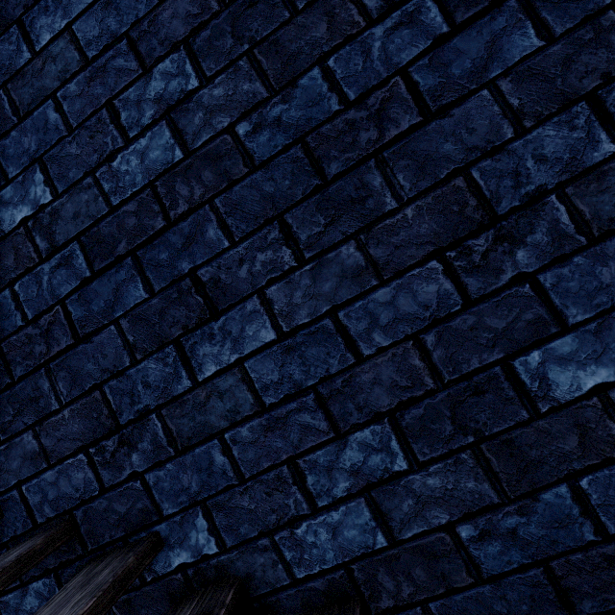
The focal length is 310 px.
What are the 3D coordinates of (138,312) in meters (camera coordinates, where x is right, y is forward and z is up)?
(-0.64, 1.17, -0.02)

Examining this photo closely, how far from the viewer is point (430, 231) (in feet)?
3.15

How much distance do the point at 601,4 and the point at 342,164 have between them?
823 millimetres

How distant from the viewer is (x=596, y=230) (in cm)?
87

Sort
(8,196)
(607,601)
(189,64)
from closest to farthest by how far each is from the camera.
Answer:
(607,601), (189,64), (8,196)

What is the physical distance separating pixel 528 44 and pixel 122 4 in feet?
4.72

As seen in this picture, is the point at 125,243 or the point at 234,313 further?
the point at 125,243

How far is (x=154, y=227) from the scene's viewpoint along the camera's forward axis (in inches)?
45.3

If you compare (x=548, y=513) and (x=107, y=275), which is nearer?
(x=548, y=513)

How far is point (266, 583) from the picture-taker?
1.07m

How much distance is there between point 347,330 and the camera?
101 centimetres

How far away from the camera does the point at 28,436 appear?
127 centimetres

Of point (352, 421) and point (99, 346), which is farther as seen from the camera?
point (99, 346)

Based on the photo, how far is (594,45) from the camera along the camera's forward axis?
2.86 ft

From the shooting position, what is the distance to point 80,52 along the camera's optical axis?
121 cm

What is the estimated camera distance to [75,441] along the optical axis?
4.02ft

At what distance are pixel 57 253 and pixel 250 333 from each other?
881 mm

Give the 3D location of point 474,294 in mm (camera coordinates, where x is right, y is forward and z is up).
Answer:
(507, 935, 39)

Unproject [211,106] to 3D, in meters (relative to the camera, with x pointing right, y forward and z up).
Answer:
(-0.34, 1.10, 0.72)

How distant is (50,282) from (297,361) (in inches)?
42.0

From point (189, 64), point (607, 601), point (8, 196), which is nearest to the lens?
point (607, 601)

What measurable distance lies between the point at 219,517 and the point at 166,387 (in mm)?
502

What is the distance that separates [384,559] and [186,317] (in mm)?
1046
